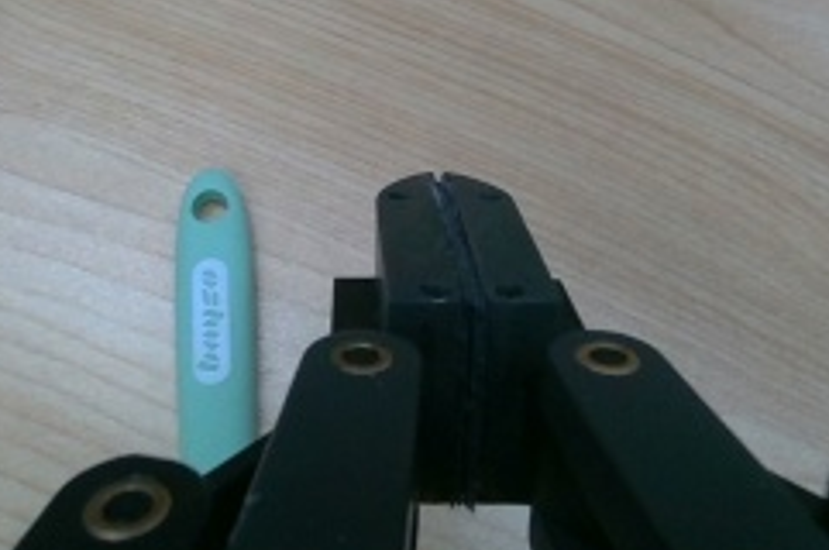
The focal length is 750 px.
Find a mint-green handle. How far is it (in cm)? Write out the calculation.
Position in the image: (214, 245)
Endpoints: (177, 319), (252, 319)
Size in pixels = 252 - 177 = 75 px
Physical size ≈ 1.5 cm
Distance from the camera = focal length · physical size / size in pixels = 750 · 1.5 / 75 = 15.0 cm
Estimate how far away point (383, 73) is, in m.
0.176
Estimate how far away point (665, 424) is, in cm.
6.1
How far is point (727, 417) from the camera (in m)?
0.141
